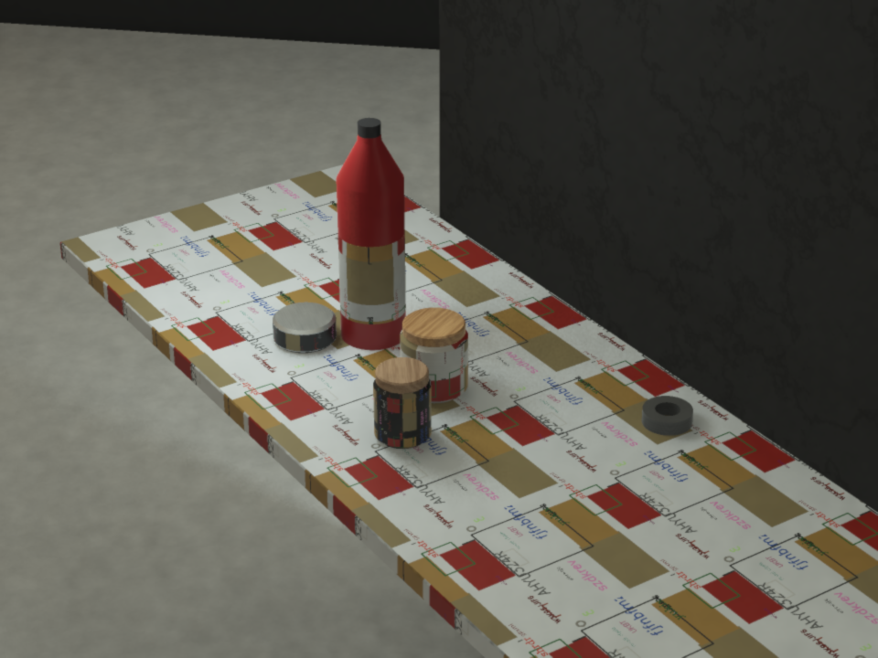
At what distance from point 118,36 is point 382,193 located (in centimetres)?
379.7

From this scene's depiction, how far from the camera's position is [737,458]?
7.709 feet

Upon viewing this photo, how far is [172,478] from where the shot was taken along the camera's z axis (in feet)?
12.889

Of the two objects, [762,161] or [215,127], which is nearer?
[762,161]

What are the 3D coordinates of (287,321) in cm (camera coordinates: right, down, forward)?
(-20.2, -1.0, 257.4)

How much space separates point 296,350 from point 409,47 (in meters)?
3.529

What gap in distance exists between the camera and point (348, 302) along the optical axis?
2.554 metres

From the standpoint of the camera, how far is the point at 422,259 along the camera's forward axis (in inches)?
110.35

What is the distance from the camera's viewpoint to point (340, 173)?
2487 millimetres

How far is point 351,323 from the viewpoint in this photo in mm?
2567

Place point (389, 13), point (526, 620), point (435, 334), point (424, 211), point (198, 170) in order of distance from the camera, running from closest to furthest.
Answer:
point (526, 620) → point (435, 334) → point (424, 211) → point (198, 170) → point (389, 13)

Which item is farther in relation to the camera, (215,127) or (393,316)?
(215,127)

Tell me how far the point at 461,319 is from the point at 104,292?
0.589m

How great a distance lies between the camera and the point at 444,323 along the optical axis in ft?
8.005

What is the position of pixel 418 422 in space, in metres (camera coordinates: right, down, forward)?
(-0.025, 0.114, 2.350)

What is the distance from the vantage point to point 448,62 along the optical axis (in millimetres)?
3098

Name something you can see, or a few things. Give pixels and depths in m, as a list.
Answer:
- jar (438,349): 2.418 m

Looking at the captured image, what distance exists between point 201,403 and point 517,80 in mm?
1487
